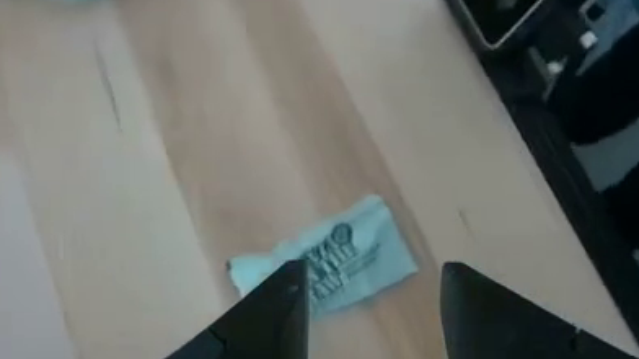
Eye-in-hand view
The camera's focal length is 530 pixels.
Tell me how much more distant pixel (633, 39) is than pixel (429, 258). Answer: 29.1 inches more distance.
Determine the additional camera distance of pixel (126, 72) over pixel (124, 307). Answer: 1.2 inches, approximately.
